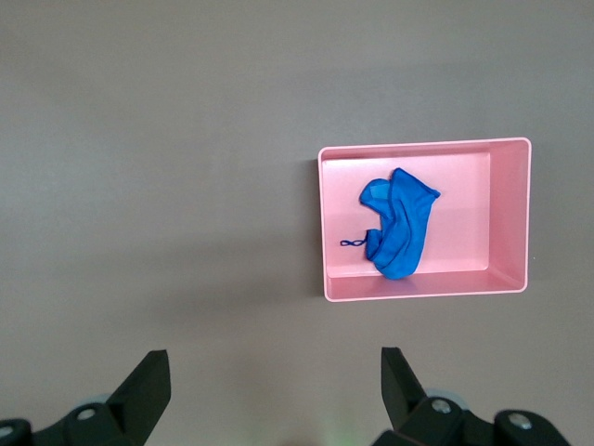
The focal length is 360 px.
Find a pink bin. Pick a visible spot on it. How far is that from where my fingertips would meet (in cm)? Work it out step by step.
Where the fingertips would meet: pixel (275, 355), depth: about 16.4 cm
Pink bin: pixel (515, 214), depth: about 57.5 cm
Ahead = object depth - fingertip depth = 57.5 - 16.4 = 41.1 cm
Right of the fingertips: about 35.9 cm
Down from the fingertips: about -7.6 cm
Distance = sqrt(ahead^2 + right^2 + down^2) = sqrt(41.1^2 + 35.9^2 + (-7.6)^2) = 55.1 cm
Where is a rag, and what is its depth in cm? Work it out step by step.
Position in the image: (399, 228)
Edges: (374, 265), (411, 175)
Apparent size = sqrt((411 - 374)^2 + (265 - 175)^2) = 97 px
True size: about 17.0 cm
Depth = focal length * true size / apparent size = 360 * 17.0 / 97 = 63.1 cm
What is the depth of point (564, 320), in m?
0.66
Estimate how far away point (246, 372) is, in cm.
68.8
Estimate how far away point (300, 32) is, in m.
0.61
